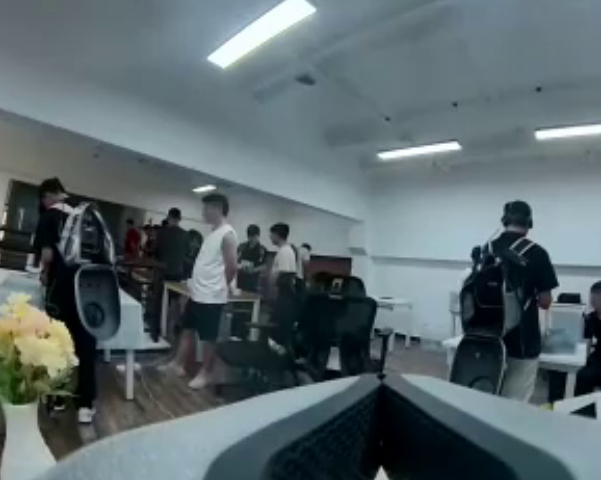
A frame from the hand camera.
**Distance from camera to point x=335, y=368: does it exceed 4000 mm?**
no

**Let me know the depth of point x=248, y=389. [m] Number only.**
2.654

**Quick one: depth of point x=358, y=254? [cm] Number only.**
573.5

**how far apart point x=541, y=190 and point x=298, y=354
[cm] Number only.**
391.2

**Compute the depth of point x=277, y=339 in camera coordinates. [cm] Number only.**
268.7

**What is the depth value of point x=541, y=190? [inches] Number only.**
140.2

